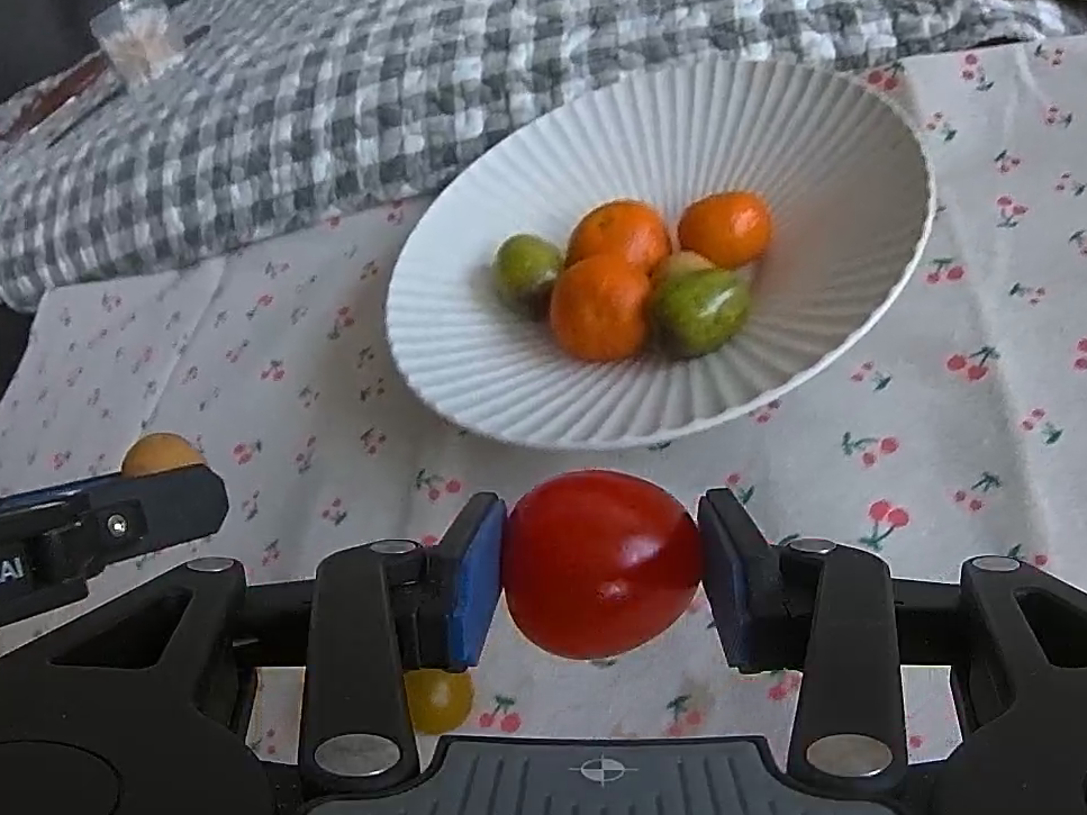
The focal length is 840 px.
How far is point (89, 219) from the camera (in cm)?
50.9
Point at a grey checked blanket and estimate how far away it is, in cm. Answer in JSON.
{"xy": [363, 61], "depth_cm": 47.2}
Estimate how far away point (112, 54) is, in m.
0.619
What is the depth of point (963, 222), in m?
0.307
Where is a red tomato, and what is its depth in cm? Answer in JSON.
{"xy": [600, 553], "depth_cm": 12.4}
